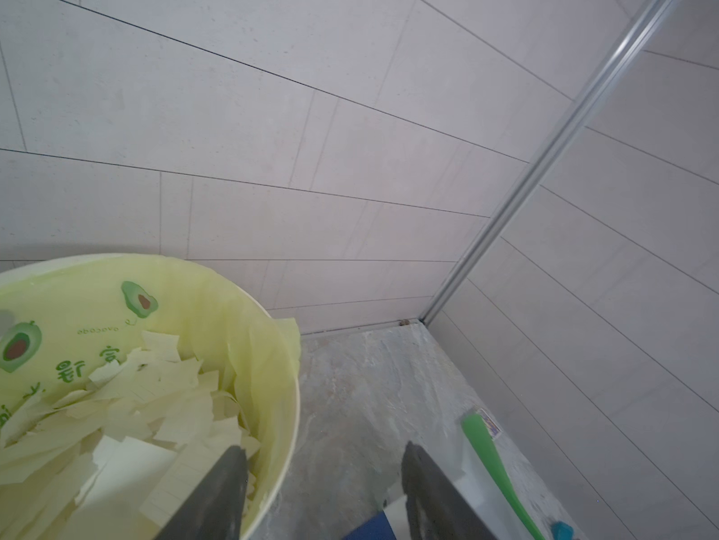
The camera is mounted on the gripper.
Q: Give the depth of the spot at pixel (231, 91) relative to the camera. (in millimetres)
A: Roughly 338 mm.
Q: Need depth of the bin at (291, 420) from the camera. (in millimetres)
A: It's 228 mm away.
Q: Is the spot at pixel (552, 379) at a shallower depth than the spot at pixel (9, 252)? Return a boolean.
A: False
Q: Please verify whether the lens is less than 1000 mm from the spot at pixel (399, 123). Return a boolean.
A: True
